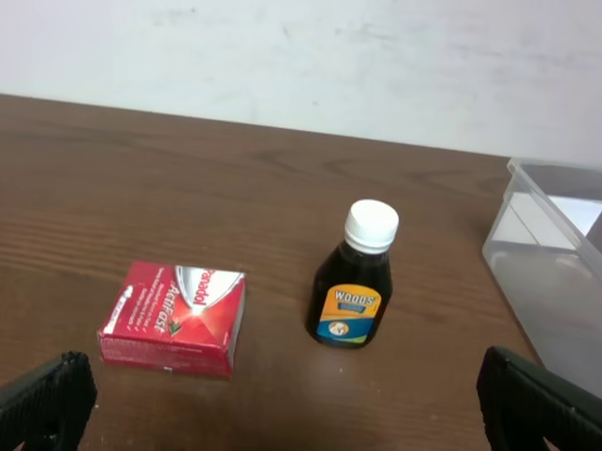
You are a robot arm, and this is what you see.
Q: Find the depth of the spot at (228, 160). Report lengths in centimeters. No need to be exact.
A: about 51 centimeters
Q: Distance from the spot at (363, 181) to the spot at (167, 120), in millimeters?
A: about 296 millimeters
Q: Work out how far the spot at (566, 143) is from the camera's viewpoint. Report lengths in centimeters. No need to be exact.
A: about 61 centimeters
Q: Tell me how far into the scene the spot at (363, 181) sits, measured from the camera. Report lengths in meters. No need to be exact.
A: about 0.51 meters
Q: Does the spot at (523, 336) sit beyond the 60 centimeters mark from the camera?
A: no
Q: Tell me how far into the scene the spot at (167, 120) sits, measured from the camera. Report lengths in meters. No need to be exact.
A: about 0.58 meters
